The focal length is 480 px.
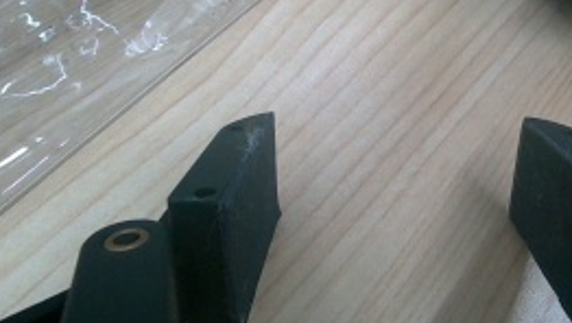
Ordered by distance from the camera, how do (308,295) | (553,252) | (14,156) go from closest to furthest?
(553,252) → (308,295) → (14,156)

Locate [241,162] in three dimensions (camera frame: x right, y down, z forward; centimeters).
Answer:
(-0.7, 0.0, 7.8)

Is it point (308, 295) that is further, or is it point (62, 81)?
point (62, 81)

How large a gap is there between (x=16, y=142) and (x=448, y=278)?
0.351 ft

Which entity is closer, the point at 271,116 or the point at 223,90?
the point at 271,116

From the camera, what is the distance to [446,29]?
12.7cm

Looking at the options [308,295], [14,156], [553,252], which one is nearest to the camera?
[553,252]

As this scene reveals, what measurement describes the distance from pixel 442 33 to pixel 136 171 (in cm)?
8.7

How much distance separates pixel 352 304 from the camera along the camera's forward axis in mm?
99

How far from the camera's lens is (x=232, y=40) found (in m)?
0.133

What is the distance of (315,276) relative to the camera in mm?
102

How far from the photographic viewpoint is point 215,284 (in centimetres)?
7.2

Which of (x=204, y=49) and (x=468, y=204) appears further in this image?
(x=204, y=49)

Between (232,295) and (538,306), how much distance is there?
64mm

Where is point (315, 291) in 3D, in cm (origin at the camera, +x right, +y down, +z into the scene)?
(0.6, 2.7, 10.1)

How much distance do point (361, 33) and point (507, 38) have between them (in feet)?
0.135

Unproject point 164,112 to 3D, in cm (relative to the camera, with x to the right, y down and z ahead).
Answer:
(-3.0, -1.3, 12.4)

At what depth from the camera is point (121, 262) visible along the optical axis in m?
0.065

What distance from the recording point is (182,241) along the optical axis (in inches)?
2.79

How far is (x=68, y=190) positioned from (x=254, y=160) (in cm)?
5.7

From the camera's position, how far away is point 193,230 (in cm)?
7.0

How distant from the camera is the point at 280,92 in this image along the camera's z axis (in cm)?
12.4

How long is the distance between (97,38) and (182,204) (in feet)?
0.287
